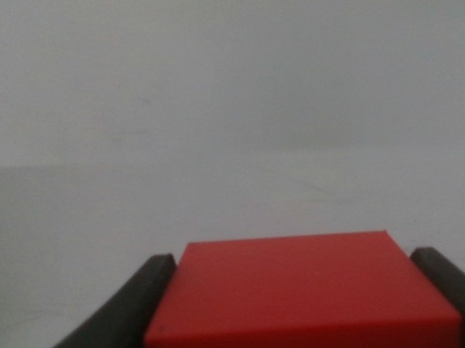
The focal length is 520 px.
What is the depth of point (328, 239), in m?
0.18
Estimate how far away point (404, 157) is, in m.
0.22
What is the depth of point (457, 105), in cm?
22.1
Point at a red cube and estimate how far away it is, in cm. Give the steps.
Pixel: (313, 300)
Endpoints: (163, 299), (444, 299)
Apparent span = 444 - 163 = 281 px
Actual span ~ 5.2 cm
Distance = focal length * actual span / apparent span = 520 * 5.2 / 281 = 9.6 cm
